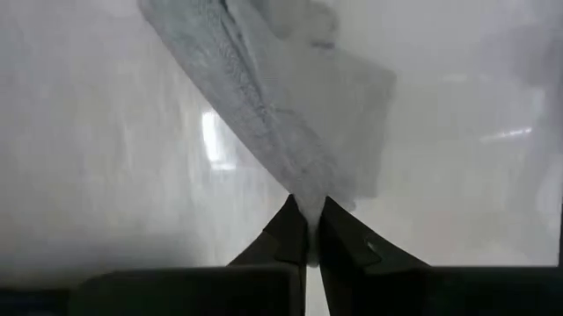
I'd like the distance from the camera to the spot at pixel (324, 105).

Roughly 9.7 inches.

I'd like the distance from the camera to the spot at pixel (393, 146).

Roughly 10.0 inches.

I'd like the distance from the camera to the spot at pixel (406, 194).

Roughly 10.2 inches.

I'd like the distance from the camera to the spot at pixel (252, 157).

Roughly 9.9 inches.

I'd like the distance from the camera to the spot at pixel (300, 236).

Roughly 2.9 inches.

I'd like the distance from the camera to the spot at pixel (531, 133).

Roughly 10.0 inches.

